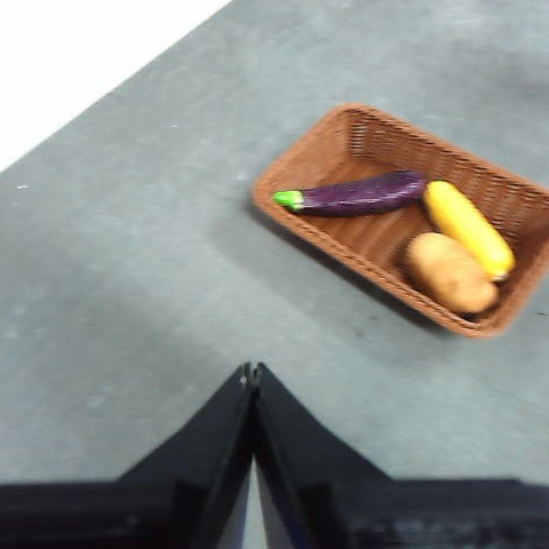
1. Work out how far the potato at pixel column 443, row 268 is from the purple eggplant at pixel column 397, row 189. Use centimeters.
About 12.5 cm.
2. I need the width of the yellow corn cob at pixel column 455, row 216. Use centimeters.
About 3.9 cm.
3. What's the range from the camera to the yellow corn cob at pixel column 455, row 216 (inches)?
About 21.8 in.
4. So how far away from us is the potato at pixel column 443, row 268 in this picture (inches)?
About 19.8 in.
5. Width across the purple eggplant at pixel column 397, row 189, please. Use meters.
About 0.039 m.
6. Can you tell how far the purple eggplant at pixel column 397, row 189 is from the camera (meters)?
About 0.587 m.
